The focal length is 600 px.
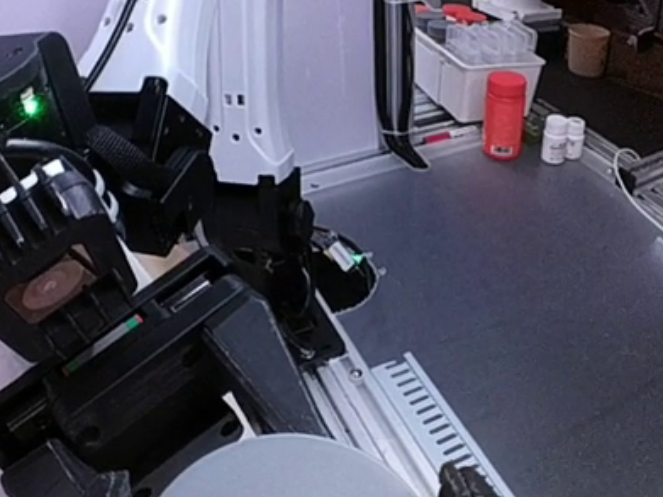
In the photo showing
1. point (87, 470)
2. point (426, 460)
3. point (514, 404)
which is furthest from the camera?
point (514, 404)

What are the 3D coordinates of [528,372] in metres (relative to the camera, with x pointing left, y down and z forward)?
(-0.169, 0.107, 0.491)

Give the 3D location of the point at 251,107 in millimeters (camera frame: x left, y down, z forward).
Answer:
(58, -103, 427)

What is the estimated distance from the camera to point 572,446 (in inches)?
16.78

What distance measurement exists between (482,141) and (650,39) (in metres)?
2.666

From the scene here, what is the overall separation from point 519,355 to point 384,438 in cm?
14.7

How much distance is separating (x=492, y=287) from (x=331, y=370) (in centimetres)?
18.4

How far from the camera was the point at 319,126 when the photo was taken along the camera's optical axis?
747 mm

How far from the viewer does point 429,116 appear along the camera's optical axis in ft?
2.893

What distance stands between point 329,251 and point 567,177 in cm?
33.7

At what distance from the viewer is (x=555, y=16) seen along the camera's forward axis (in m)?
1.206

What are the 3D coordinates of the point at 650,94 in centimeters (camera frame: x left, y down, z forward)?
(-171.6, -78.4, 282.4)

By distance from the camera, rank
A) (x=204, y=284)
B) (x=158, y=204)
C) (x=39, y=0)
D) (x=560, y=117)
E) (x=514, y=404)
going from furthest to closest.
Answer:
(x=560, y=117), (x=39, y=0), (x=514, y=404), (x=158, y=204), (x=204, y=284)

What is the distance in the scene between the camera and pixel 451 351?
0.515m

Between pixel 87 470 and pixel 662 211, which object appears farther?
pixel 662 211

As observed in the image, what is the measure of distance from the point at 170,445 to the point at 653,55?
3.274 meters

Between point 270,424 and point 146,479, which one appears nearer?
point 270,424

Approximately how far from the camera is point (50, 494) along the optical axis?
0.139 m

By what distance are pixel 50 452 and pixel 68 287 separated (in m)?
0.059

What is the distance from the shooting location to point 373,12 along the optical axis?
0.687 meters

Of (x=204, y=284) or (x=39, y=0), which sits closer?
(x=204, y=284)

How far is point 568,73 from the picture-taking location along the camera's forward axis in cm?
303.0

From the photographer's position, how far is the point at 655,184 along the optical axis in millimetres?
701
